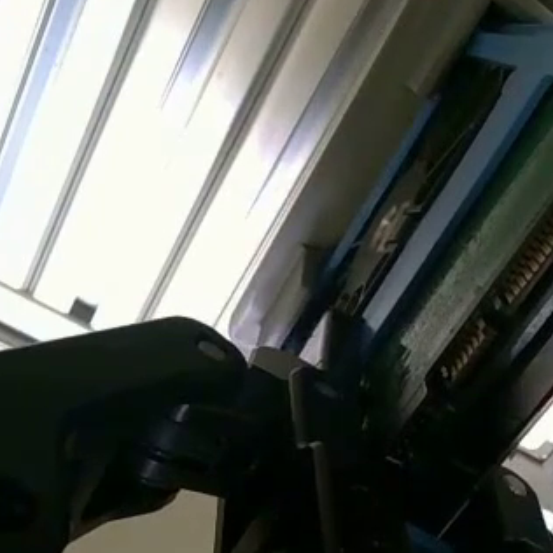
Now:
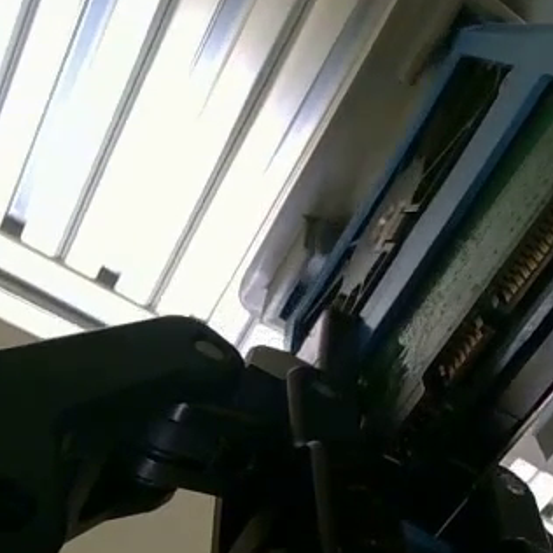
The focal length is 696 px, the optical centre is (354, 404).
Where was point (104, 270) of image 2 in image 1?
[78, 302]
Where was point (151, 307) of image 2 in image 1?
hidden
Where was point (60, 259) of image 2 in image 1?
[28, 292]
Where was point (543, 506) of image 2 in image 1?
out of view
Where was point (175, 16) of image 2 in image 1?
[153, 18]
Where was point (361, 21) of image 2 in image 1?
[367, 23]
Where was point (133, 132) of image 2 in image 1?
[107, 150]
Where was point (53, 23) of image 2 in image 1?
[12, 26]
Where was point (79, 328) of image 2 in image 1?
hidden
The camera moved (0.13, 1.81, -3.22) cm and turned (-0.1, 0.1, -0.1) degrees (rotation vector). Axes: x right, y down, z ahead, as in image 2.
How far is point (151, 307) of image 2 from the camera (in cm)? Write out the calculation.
Same point in image 1: hidden, so can't triangulate
Estimated depth ≈ 29.2 cm
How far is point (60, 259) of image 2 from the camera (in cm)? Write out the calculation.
Same point in image 1: (28, 292)
Lens distortion: small
With the camera's turn undone = (28, 292) rotated by (0.1, -0.1, 0.1) degrees = (27, 290)
Disparity in x = 27 - 60 = -33 px
Pixels from centre = 27 - 354 = -327 px
Depth = (focal length · move right - pixels from centre · move ahead) / disparity = (696 · 0.13 - (-327) · (-3.22)) / (-33) = (90.48 - 1052.94) / (-33) = -962.46 / (-33) = 29.2 cm
